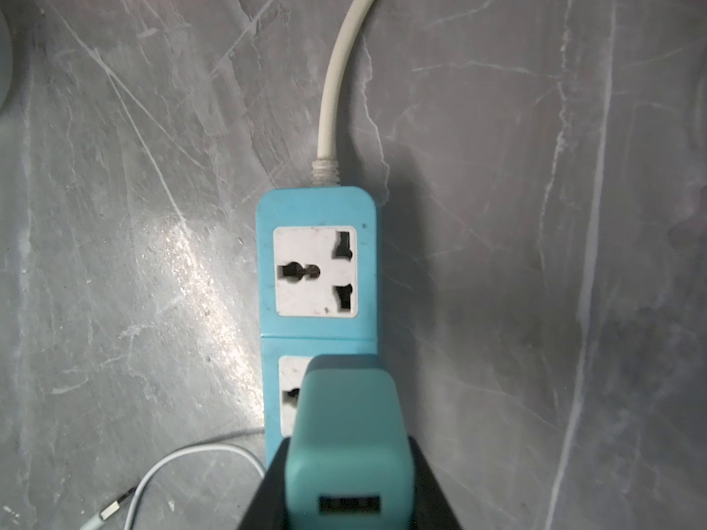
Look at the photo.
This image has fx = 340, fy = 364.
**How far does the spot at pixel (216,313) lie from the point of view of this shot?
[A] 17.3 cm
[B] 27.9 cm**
[A] 17.3 cm

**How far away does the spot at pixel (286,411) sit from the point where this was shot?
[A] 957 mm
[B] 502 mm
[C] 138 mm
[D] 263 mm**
[C] 138 mm

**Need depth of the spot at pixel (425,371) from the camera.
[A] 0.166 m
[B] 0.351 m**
[A] 0.166 m

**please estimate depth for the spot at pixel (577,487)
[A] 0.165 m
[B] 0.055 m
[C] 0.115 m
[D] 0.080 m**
[A] 0.165 m

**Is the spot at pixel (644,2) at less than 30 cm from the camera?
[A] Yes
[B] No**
[A] Yes

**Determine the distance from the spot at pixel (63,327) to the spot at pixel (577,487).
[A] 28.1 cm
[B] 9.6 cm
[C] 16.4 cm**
[A] 28.1 cm

